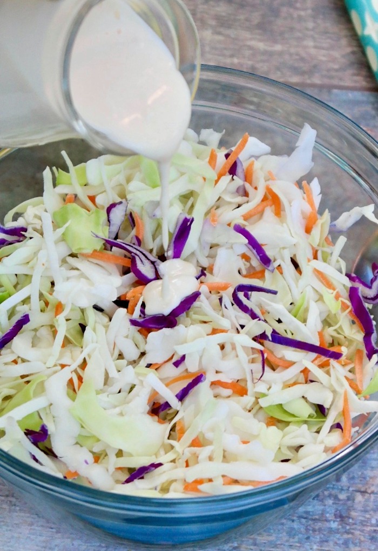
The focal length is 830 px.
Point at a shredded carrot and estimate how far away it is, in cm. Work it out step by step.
Position in the image: (345, 425)
Endpoints: (341, 449), (346, 391)
Size in the image = √((346 − 341)² + (449 − 391)²) = 58 px
Physical size ≈ 3.1 cm
Depth = focal length × physical size ÷ size in the image = 830 × 3.1 ÷ 58 = 44.4 cm
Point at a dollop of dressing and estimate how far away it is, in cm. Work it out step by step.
Position in the image: (170, 287)
Endpoints: (146, 314), (191, 264)
Size in the image = √((191 − 146)² + (314 − 264)²) = 67 px
Physical size ≈ 3.7 cm
Depth = focal length × physical size ÷ size in the image = 830 × 3.7 ÷ 67 = 45.8 cm
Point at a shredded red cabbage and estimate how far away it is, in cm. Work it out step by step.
Position in the image: (302, 346)
Endpoints: (261, 336), (342, 357)
Size in the image = √((342 − 261)² + (357 − 336)²) = 84 px
Physical size ≈ 4.6 cm
Depth = focal length × physical size ÷ size in the image = 830 × 4.6 ÷ 84 = 45.5 cm
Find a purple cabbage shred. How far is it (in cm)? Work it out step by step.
Position in the image: (255, 247)
Endpoints: (236, 224), (273, 270)
Size in the image = √((273 − 236)² + (270 − 224)²) = 59 px
Physical size ≈ 3.4 cm
Depth = focal length × physical size ÷ size in the image = 830 × 3.4 ÷ 59 = 47.8 cm
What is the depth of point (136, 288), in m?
0.47
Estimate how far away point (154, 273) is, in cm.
47.1
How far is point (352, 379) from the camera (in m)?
0.46
